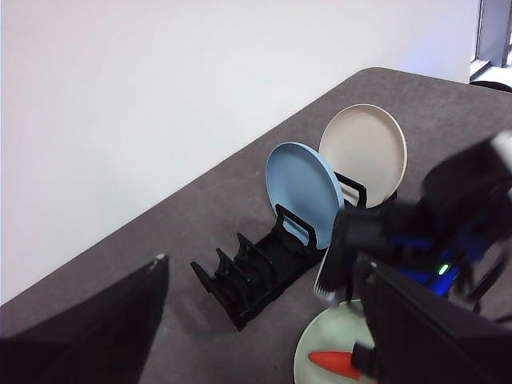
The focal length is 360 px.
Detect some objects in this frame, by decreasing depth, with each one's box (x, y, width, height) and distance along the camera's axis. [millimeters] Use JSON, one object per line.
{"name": "beige plate", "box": [319, 104, 88, 104], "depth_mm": 736}
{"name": "blue plate", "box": [266, 142, 78, 107], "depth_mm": 683}
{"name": "black dish rack", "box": [190, 173, 176, 157], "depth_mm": 648}
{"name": "beige plate", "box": [294, 300, 80, 84], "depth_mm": 550}
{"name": "red chili pepper", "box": [308, 351, 53, 30], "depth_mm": 493}

